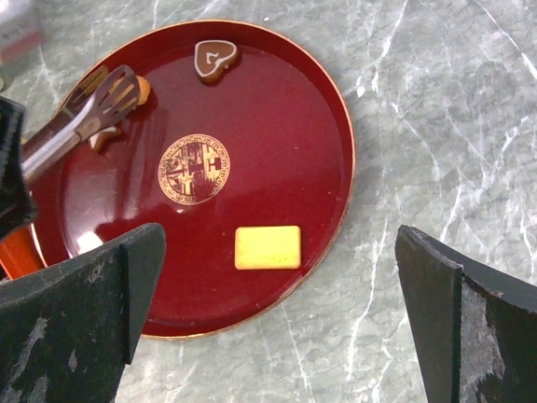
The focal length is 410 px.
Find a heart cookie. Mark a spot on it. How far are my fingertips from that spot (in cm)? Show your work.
Where the fingertips would meet: pixel (278, 235), depth ≈ 14.9 cm
Heart cookie: pixel (216, 53), depth ≈ 40.8 cm
Ahead = object depth - fingertip depth = 40.8 - 14.9 = 25.9 cm
Right of the fingertips ≈ -7.3 cm
Down from the fingertips ≈ -15.1 cm
Straight-line distance = √(ahead² + right² + down²) = √(25.9² + (-7.3)² + (-15.1)²) = 30.9 cm
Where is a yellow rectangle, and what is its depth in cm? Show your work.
Pixel: (266, 244)
Edges: (235, 247), (300, 247)
Size in the image = 300 - 235 = 65 px
Actual size ≈ 5.6 cm
Distance = focal length · actual size / size in the image = 410 · 5.6 / 65 = 35.3 cm
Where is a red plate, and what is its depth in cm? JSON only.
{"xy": [255, 131], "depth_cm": 38.5}
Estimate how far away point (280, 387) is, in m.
0.318
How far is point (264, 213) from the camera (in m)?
0.359
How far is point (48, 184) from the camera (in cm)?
38.6
